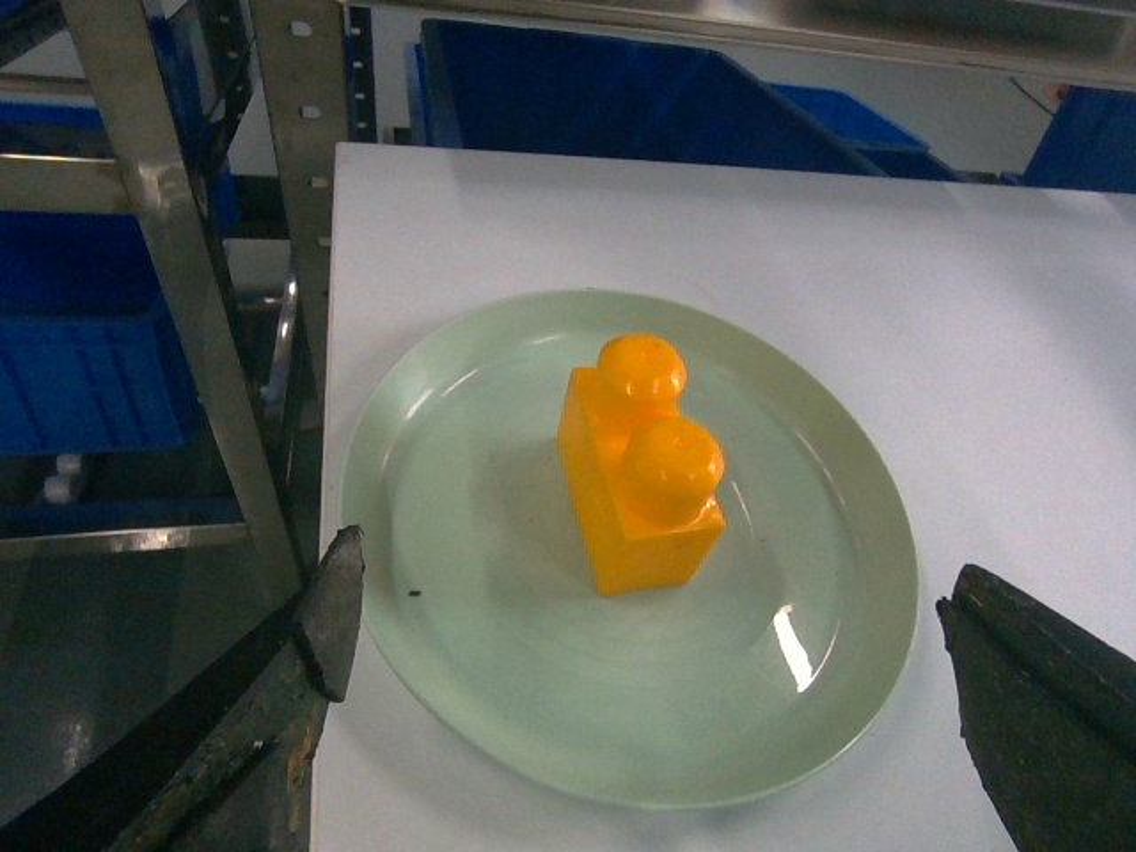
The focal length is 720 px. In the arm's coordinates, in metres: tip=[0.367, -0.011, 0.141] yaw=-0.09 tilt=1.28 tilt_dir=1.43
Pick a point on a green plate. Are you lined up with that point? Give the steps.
Green plate: pixel (703, 693)
Where the gripper would land if lowered straight down: (563, 801)
Offset right in the image ~ 0.043 m
Offset up in the image ~ 0.034 m
Image right, in the arm's axes = (cos(yaw), sin(yaw)) = (cos(-0.09), sin(-0.09)) = (0.996, -0.090)
Image up, in the arm's axes = (-sin(yaw), cos(yaw)) = (0.090, 0.996)
Move = offset right * image right + offset up * image up = 0.043 * (0.996, -0.090) + 0.034 * (0.090, 0.996) = (0.046, 0.030) m
Goal = tip + move = (0.367, -0.011) + (0.046, 0.030) = (0.413, 0.019) m
Distance to move = sqrt(0.046**2 + 0.030**2) = 0.055 m
Lined up (within 0.02 m)? 0.055 >= 0.02, so no
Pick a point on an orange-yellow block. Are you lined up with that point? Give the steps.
Orange-yellow block: pixel (645, 469)
Where the gripper would land if lowered straight down: (563, 801)
Offset right in the image ~ 0.017 m
Offset up in the image ~ 0.070 m
Image right, in the arm's axes = (cos(yaw), sin(yaw)) = (cos(-0.09), sin(-0.09)) = (0.996, -0.090)
Image up, in the arm's axes = (-sin(yaw), cos(yaw)) = (0.090, 0.996)
Move = offset right * image right + offset up * image up = 0.017 * (0.996, -0.090) + 0.070 * (0.090, 0.996) = (0.023, 0.068) m
Goal = tip + move = (0.367, -0.011) + (0.023, 0.068) = (0.390, 0.057) m
Distance to move = sqrt(0.023**2 + 0.068**2) = 0.072 m
Lined up (within 0.02 m)? 0.072 >= 0.02, so no
